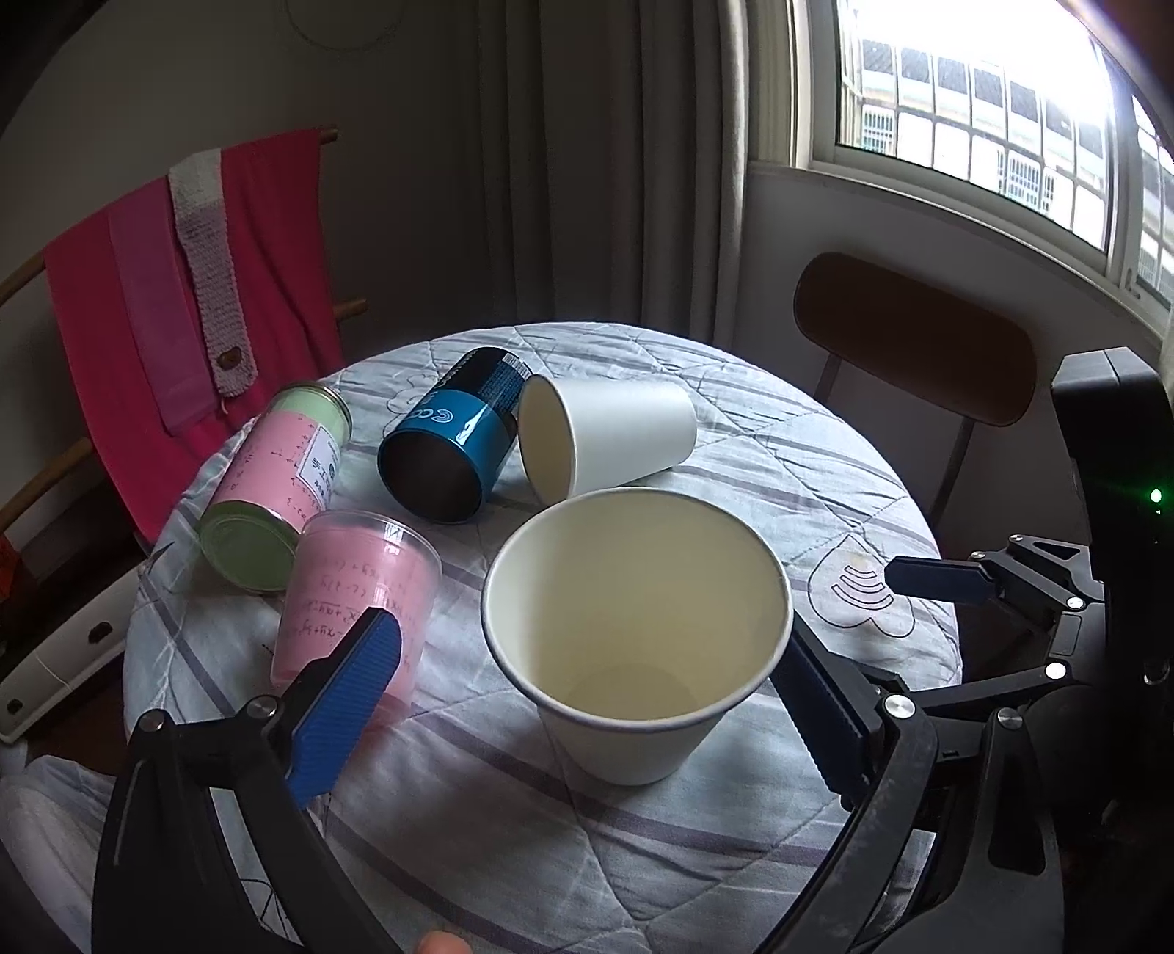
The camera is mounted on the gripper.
breadth of the blue can at (x=442, y=459): 5.8 cm.
dist the pink cup at (x=356, y=561) to the blue can at (x=442, y=459): 8.4 cm.
farther from viewpoint the red cloth at (x=271, y=177) vs the blue can at (x=442, y=459): The red cloth.
distance from the red cloth at (x=271, y=177) to the white paper cup at (x=637, y=610): 110.6 cm.
camera range to the pink cup at (x=356, y=561): 15.2 cm.
the white paper cup at (x=637, y=610) distance from lens: 14.2 cm.
